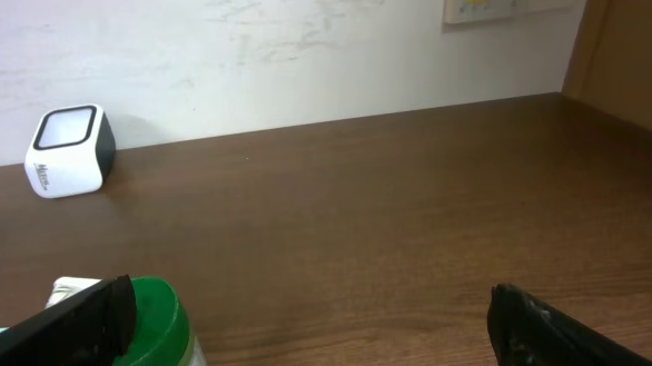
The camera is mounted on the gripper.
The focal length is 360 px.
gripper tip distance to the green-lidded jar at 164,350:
4.7in
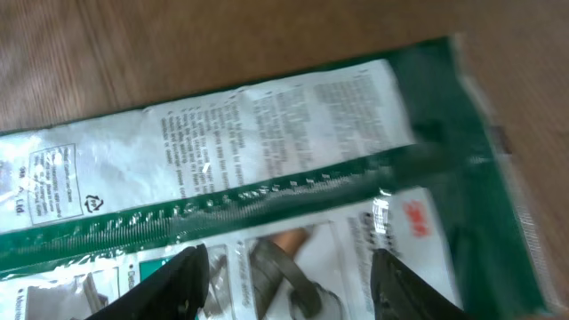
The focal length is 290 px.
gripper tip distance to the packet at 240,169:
2.4in
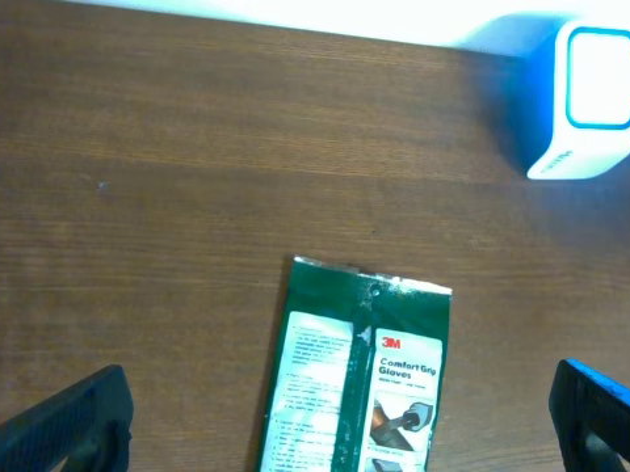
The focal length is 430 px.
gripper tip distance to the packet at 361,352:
9.9in
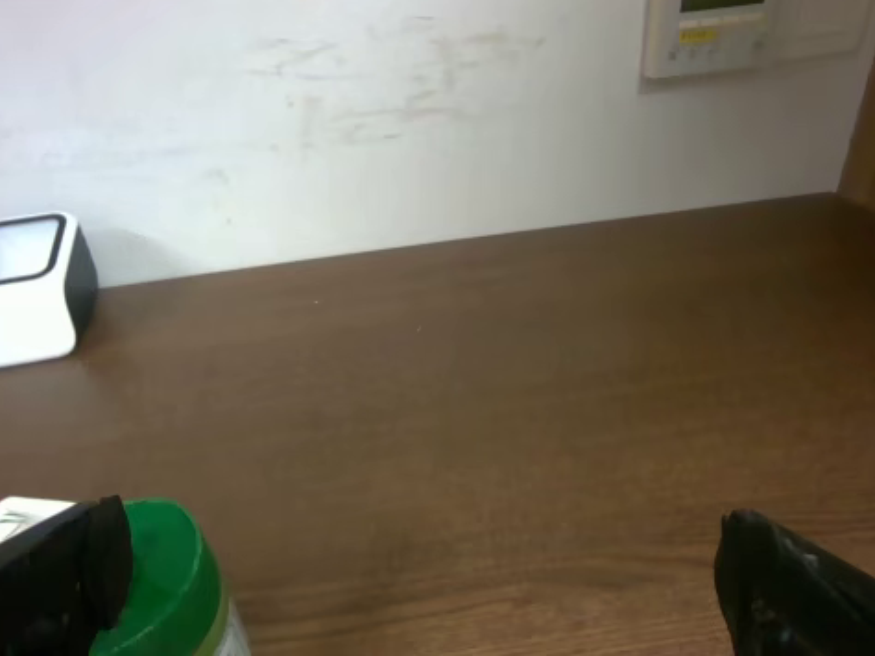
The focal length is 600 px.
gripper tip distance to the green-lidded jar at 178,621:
5.2in
